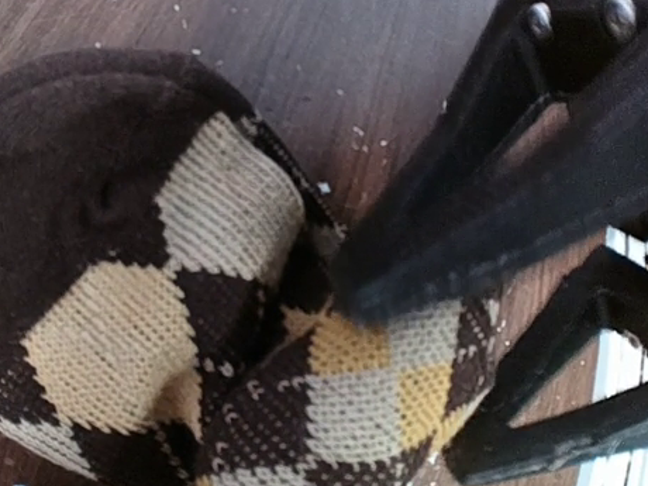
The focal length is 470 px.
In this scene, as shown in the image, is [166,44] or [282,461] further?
[166,44]

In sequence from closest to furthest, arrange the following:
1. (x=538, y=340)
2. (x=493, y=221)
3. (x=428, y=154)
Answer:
(x=493, y=221), (x=428, y=154), (x=538, y=340)

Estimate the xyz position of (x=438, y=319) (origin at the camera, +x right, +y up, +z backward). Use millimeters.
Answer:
(18, -12, -74)

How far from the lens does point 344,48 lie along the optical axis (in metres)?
0.139

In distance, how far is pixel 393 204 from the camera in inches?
3.15

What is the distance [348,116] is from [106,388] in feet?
0.318

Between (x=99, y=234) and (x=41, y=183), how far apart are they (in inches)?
0.56

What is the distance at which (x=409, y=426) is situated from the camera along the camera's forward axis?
6.8 centimetres

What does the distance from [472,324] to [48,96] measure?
0.085 m

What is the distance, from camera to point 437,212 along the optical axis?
71 mm

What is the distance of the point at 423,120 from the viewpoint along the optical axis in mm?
150

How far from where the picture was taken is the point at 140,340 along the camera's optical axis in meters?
0.077

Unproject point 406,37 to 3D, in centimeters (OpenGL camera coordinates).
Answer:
(3.0, 7.2, -15.5)

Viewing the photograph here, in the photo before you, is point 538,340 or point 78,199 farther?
point 538,340

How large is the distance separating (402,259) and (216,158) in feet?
0.138

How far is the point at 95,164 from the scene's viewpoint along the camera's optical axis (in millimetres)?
78

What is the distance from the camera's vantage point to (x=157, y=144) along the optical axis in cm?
8.4

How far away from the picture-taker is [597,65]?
2.91 inches

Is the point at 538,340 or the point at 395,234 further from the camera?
the point at 538,340

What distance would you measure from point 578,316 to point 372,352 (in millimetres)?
68

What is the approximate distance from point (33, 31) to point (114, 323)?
7.3 centimetres

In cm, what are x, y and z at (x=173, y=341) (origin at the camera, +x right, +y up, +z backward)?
(-2.6, -1.7, -7.8)

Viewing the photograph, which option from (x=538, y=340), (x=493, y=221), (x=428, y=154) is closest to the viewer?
(x=493, y=221)
